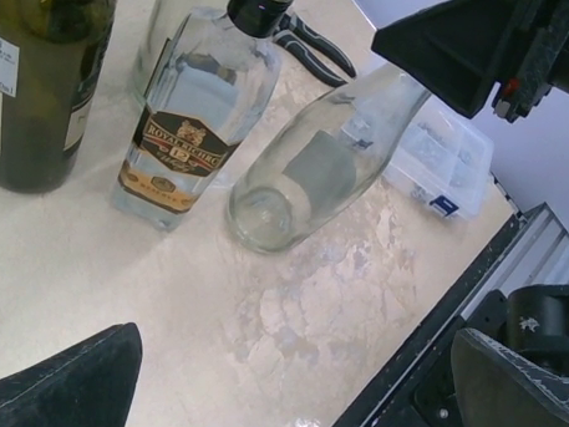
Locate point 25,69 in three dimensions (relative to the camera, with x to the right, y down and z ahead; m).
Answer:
(-0.142, -0.079, 0.310)

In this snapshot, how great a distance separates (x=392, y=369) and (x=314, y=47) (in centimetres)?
39.1

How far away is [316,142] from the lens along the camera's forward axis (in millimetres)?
398

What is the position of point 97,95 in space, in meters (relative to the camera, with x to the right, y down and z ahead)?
(-0.169, -0.107, 0.510)

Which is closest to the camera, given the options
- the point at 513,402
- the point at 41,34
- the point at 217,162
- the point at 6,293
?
the point at 513,402

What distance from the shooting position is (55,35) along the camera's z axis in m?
0.297

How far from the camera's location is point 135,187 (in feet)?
1.413

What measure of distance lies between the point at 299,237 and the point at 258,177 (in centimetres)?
6.8

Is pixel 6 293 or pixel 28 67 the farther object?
pixel 6 293

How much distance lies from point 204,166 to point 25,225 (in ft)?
0.527

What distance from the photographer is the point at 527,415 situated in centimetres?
9.0

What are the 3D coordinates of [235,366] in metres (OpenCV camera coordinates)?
(-0.041, 0.132, 0.458)

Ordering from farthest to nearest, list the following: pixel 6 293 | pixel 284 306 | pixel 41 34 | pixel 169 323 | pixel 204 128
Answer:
pixel 284 306, pixel 169 323, pixel 6 293, pixel 204 128, pixel 41 34

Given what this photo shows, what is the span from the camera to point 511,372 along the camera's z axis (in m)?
0.102

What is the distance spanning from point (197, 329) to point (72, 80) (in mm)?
224

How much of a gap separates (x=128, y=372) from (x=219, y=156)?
0.796 ft

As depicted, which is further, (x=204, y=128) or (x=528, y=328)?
(x=528, y=328)

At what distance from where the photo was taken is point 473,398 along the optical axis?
0.402 feet

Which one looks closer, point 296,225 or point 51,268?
point 51,268

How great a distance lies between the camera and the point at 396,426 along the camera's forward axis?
0.497 m

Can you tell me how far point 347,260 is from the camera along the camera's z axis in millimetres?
559

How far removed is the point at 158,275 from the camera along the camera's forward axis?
0.463 metres

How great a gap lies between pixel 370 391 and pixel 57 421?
44.3cm
